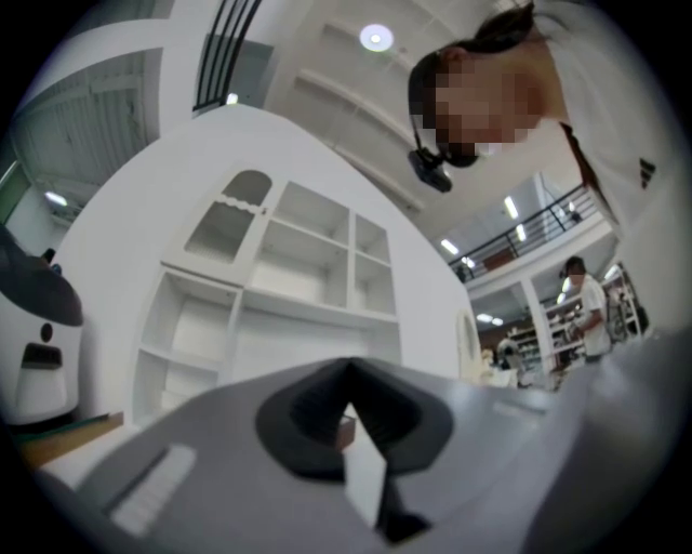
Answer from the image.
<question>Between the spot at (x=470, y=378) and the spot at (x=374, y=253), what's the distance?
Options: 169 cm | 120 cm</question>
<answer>169 cm</answer>
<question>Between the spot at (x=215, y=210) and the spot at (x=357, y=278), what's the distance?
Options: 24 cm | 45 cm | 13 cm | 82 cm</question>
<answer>82 cm</answer>
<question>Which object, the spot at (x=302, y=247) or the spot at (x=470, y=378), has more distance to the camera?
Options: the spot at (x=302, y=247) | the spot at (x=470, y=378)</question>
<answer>the spot at (x=470, y=378)</answer>
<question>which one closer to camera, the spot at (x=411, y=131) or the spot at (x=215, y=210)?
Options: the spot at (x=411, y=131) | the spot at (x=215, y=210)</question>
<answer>the spot at (x=215, y=210)</answer>
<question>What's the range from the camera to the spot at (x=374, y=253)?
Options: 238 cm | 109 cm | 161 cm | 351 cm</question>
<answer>109 cm</answer>
